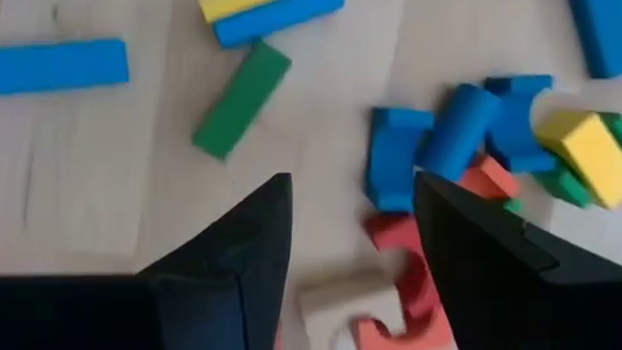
How far ahead of the fingertips, along the gripper's axis, is the red arch block @ (392, 232) (mm)? A rough figure will do. Say it as you would aloud.
One hundred ten millimetres
Along the tool's pointing axis, how far past the tip is the green block @ (230, 118) (mm)? A rough figure will do. Say it as you would aloud.
One hundred twenty-eight millimetres
The gripper needs to line up with the red arch block @ (392, 232); what side-to-side move does that take (mm)? A rough figure will do. Say it as you would aloud.
Right thirty-nine millimetres
Within 50 millimetres, is the end effector aimed at the green block @ (230, 118)? Return a boolean.
False
